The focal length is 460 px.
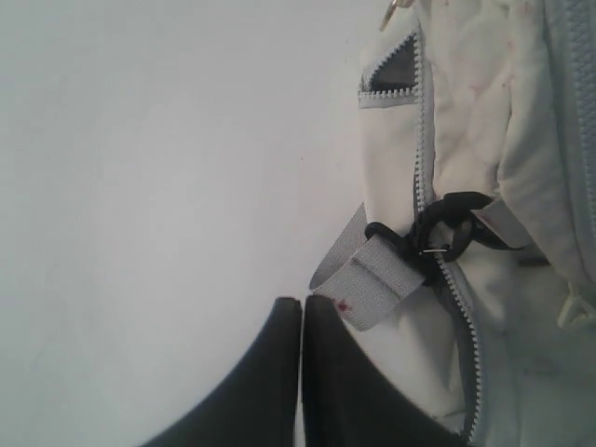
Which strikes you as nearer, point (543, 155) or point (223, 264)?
point (543, 155)

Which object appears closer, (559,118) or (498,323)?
(559,118)

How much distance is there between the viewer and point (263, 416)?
0.218 ft

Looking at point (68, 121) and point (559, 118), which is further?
point (68, 121)

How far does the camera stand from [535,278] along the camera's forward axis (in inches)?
10.43

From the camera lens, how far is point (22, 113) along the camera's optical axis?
0.331 meters

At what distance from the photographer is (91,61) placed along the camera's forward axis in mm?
330

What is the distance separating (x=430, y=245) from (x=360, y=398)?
0.617 feet

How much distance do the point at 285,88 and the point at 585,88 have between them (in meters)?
0.189

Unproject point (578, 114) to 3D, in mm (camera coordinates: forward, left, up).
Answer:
(171, -104, 33)

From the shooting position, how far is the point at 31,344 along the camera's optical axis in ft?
1.058

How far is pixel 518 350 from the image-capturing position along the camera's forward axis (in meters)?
0.268

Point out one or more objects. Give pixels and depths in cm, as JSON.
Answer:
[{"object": "black clip", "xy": [442, 228], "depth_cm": 24.2}, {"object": "grey webbing strap", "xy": [368, 274], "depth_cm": 26.8}]

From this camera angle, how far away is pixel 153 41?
0.328 m

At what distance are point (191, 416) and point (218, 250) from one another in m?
0.249

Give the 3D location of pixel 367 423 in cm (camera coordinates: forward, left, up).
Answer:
(6.6, -1.0, -3.1)

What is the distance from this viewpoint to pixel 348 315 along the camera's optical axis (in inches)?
10.66

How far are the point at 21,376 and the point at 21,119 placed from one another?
0.181 m
